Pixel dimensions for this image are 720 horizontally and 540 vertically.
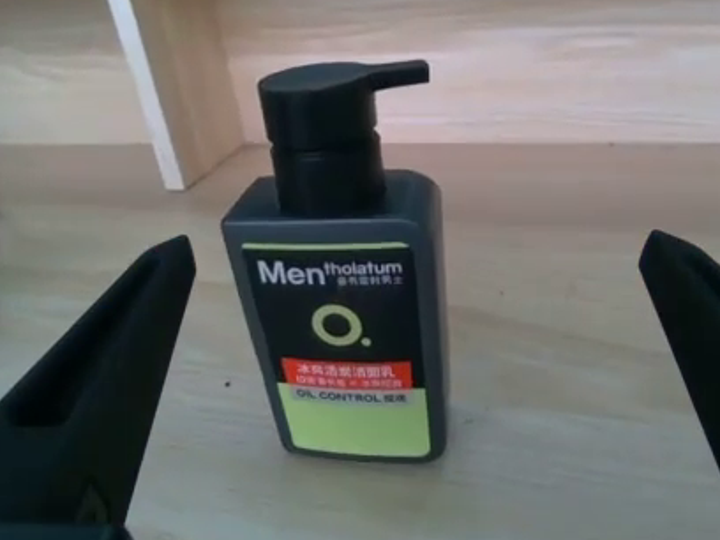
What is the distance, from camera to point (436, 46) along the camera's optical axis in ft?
1.483

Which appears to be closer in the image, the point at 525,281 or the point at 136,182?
the point at 525,281

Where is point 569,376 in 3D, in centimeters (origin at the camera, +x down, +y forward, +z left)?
(4.9, 25.7, -9.5)

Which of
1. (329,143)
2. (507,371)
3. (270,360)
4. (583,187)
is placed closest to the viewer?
(329,143)

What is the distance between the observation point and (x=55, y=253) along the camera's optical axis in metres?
0.437

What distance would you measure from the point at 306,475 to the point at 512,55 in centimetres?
34.6

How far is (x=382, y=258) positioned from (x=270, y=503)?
0.120m

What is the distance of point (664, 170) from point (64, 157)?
21.89 inches

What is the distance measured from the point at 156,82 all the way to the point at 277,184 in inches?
12.89

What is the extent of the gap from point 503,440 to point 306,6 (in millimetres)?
389

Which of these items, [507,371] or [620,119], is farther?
[620,119]

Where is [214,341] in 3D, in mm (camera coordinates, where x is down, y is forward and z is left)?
(40, 320, 80)

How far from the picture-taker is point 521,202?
1.275 feet

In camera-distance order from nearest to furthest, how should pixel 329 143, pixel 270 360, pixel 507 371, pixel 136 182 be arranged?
pixel 329 143
pixel 270 360
pixel 507 371
pixel 136 182

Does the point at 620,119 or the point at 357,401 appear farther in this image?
the point at 620,119

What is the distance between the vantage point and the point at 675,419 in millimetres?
231

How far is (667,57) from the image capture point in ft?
1.301

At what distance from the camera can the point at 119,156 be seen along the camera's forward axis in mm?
578

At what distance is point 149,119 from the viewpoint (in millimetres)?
465

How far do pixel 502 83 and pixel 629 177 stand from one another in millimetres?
124

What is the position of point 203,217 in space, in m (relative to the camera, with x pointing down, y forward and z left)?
(-0.040, 0.446, 0.119)

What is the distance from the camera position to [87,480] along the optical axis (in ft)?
0.254

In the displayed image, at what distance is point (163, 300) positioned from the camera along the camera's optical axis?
108 mm
